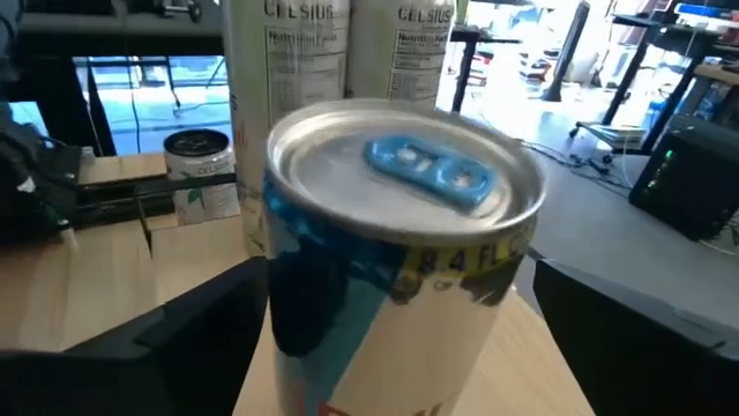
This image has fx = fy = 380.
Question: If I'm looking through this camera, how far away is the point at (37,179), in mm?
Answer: 426 mm

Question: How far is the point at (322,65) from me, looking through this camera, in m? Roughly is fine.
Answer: 0.16 m

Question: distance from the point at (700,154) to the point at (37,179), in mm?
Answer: 2797 mm

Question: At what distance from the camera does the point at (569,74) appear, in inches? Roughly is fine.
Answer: 159 in

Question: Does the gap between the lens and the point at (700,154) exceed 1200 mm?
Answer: Yes

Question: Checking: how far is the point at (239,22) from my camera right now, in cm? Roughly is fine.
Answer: 15 cm

